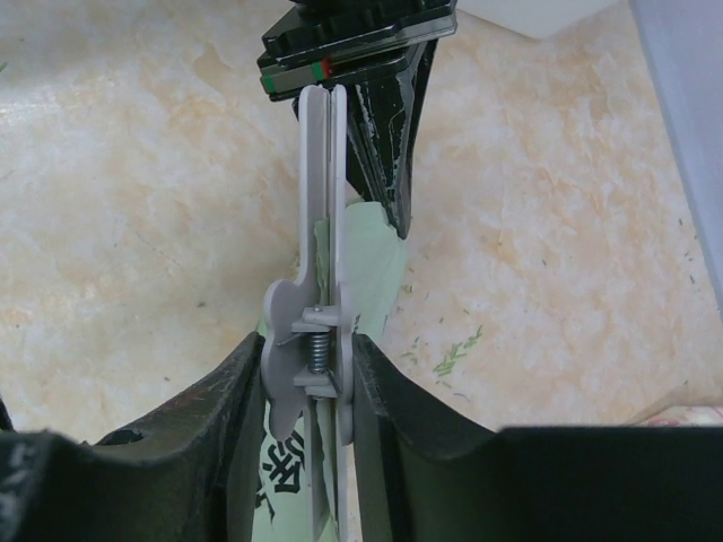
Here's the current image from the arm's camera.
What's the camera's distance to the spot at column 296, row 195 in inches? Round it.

That's 17 inches.

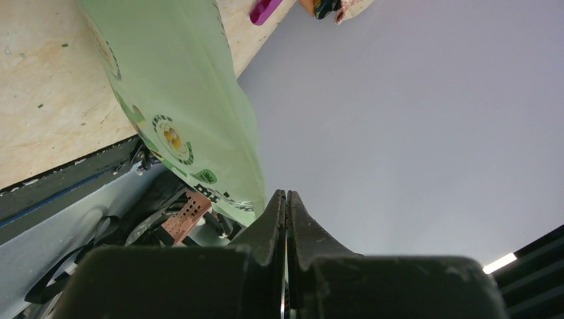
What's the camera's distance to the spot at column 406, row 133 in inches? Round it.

That's 31 inches.

